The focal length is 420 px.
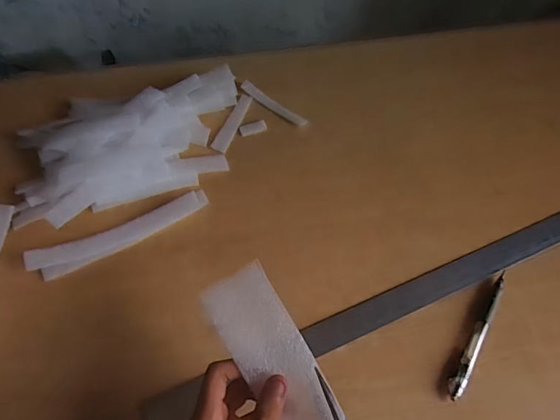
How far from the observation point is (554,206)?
493 millimetres

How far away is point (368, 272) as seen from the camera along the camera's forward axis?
453 millimetres

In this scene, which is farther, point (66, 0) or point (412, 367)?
point (66, 0)

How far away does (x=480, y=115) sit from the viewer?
578 mm

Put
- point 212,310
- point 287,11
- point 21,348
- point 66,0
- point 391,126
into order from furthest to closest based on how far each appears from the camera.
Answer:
1. point 287,11
2. point 66,0
3. point 391,126
4. point 21,348
5. point 212,310

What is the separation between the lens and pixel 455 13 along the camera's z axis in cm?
127.5

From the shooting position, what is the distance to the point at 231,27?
4.125ft

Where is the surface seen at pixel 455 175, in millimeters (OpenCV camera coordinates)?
(217, -43, 533)

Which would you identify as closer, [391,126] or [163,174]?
[163,174]

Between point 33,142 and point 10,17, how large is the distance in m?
0.840

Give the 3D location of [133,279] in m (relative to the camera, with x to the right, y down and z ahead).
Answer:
(-0.161, 0.076, 0.450)

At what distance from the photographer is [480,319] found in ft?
1.379

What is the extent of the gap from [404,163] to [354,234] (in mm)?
124

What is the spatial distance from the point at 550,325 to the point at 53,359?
0.485 metres

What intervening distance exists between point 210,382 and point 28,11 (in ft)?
3.928

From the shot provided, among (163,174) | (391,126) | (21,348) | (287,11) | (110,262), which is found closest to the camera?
(21,348)

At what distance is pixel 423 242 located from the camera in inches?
18.50

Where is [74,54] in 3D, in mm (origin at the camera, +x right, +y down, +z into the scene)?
(-610, -462, 1213)

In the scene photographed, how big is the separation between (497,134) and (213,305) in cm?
45.2

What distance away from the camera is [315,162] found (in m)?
0.537

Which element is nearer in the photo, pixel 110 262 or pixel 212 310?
pixel 212 310

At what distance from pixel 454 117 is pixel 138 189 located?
421 millimetres

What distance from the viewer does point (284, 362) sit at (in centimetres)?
31.8
